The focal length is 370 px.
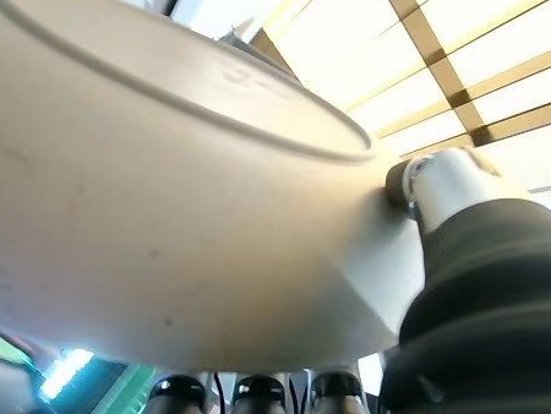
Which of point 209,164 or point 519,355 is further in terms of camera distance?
point 209,164

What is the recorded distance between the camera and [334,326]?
9.4cm

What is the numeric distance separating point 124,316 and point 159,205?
0.95 inches

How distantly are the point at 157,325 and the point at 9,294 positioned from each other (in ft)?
0.092

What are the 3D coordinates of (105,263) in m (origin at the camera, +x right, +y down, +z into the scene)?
(-0.033, 0.011, 0.075)

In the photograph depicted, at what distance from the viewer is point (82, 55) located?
0.277ft

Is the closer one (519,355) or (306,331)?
(519,355)

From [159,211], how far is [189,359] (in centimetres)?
3.4

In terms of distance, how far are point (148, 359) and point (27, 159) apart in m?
0.047

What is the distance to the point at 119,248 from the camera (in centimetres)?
7.5

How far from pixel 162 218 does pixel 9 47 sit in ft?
0.154

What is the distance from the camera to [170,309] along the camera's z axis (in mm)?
79

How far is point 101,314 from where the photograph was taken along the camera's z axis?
0.077 metres

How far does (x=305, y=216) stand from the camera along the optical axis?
9.1 cm

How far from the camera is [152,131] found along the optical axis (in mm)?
81

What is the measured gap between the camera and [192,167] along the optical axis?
81 millimetres

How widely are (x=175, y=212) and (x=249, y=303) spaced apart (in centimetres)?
2.6

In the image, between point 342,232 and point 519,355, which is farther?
point 342,232

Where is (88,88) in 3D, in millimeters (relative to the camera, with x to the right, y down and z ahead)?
(-38, -24, 80)

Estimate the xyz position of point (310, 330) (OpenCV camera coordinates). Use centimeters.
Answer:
(0.9, 3.1, 9.2)

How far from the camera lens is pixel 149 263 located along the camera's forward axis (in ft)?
0.252
